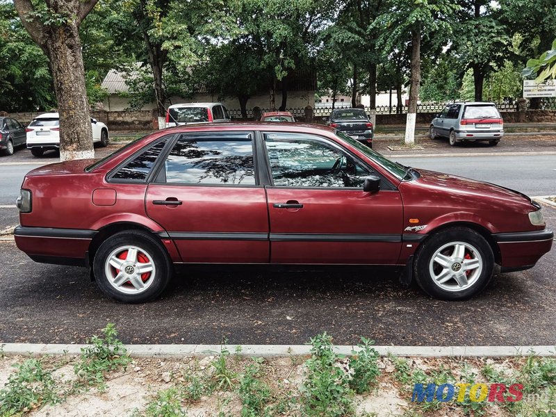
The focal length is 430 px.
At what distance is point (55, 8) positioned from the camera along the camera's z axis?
675cm

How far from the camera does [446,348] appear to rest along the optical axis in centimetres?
324

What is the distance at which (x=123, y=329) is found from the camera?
147 inches

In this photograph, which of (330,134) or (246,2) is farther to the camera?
(246,2)

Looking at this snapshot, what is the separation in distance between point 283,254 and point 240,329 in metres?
0.81

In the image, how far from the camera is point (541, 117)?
2559cm

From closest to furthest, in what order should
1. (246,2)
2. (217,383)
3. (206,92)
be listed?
(217,383) → (246,2) → (206,92)

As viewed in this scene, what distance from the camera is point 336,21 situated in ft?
77.4

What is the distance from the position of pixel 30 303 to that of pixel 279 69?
19405 millimetres

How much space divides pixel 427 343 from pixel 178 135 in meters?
2.94

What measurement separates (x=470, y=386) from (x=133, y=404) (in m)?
2.14

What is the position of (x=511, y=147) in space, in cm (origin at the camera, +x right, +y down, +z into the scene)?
(957, -249, 1777)

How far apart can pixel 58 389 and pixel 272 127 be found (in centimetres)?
285

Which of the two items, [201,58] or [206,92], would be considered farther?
[206,92]

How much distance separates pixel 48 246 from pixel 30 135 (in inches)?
598

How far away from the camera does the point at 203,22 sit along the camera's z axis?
19.1 meters

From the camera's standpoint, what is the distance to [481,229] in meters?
4.06

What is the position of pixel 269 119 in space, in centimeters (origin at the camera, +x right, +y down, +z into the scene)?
(-34, -346, 1683)

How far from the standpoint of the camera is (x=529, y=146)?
58.6 feet

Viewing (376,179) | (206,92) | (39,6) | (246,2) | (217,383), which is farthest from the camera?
(206,92)

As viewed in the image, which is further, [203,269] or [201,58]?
[201,58]

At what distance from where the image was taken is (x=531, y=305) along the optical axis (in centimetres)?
411

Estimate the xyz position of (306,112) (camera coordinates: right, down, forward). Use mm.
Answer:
(1811, -6045, 27266)
